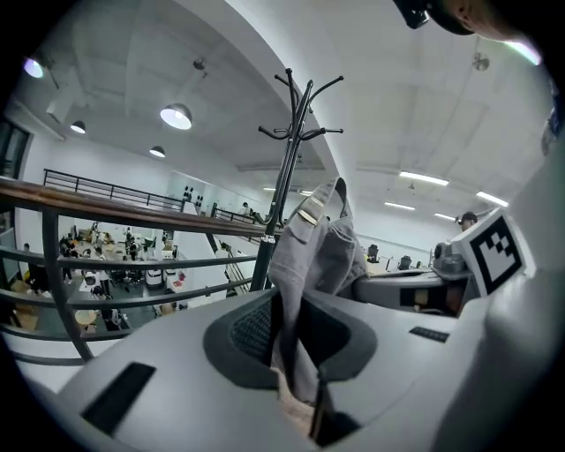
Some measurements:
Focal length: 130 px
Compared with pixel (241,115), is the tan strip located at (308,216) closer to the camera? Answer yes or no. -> yes
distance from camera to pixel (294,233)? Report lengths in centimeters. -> 10.7 cm
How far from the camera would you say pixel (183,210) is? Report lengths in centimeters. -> 484.5 cm
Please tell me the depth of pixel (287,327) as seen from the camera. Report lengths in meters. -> 0.092 m
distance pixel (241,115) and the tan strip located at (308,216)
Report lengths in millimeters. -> 3926 mm
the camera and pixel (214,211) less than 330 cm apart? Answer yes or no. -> no
